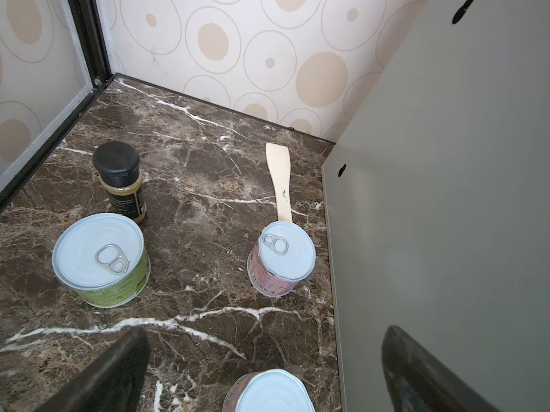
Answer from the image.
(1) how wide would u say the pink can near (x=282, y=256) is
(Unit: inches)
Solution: Somewhere near 2.8in.
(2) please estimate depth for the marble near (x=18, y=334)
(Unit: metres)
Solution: Approximately 0.226m.
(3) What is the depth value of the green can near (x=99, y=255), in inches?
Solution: About 8.9in from the camera.
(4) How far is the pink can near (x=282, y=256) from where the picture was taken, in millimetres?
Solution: Its depth is about 284mm.
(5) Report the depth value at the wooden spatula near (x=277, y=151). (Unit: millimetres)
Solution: 472mm or so.
